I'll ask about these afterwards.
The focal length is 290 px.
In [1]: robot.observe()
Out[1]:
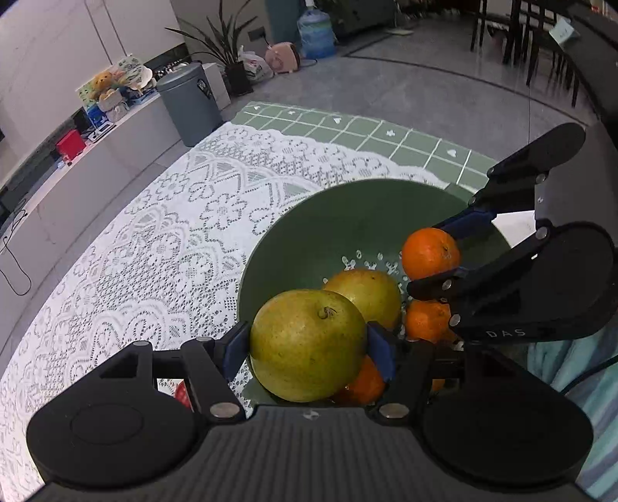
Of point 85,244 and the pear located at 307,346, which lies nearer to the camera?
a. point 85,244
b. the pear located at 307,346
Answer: b
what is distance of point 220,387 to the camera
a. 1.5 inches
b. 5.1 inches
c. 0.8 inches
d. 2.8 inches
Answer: d
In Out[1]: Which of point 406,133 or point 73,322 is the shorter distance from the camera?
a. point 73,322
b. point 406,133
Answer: a
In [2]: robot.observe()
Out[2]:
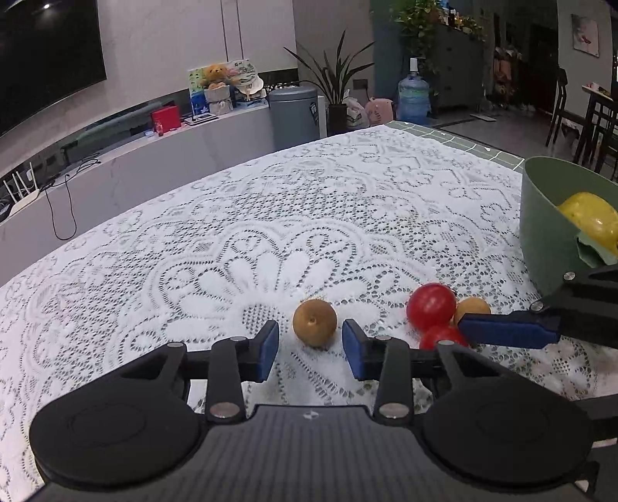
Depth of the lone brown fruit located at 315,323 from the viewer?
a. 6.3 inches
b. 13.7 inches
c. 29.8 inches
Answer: a
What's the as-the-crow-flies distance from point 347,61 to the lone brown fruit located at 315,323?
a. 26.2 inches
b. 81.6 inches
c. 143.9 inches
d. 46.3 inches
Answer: b
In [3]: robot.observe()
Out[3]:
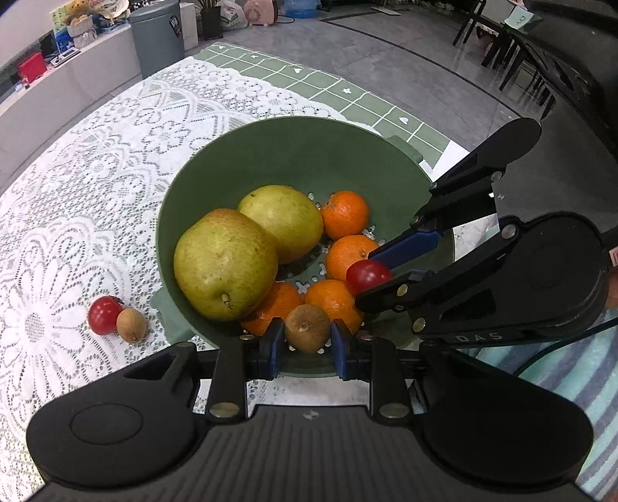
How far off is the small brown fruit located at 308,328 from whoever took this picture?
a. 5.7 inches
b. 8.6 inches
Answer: a
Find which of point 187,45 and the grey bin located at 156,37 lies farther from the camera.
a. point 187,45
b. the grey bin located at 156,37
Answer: a
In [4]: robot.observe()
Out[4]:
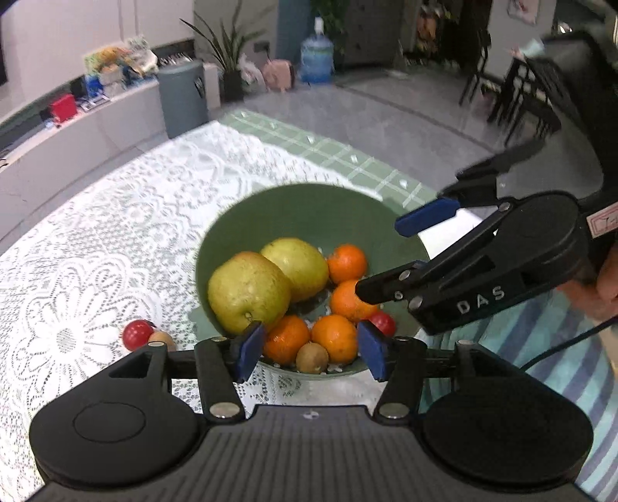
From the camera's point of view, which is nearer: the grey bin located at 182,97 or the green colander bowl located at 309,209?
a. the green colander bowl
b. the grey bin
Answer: a
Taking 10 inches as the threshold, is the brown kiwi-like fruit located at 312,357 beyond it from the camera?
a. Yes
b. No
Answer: b
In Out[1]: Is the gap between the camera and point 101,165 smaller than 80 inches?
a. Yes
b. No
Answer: a
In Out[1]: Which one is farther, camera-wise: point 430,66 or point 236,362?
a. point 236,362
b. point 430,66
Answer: b
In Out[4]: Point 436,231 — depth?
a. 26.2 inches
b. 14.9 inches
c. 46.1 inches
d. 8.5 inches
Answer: b
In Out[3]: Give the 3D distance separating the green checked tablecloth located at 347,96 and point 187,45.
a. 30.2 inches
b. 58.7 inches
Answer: b
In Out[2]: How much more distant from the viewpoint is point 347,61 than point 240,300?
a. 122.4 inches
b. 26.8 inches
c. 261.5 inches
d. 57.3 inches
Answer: d
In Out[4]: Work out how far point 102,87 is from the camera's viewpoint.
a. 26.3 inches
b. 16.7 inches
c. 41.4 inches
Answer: c
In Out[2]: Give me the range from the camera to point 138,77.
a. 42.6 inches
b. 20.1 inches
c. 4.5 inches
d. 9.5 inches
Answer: a
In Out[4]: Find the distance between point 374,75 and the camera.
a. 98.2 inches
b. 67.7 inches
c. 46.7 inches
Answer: a
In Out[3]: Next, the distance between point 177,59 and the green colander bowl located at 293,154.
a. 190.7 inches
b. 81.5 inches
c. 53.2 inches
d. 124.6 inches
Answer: c
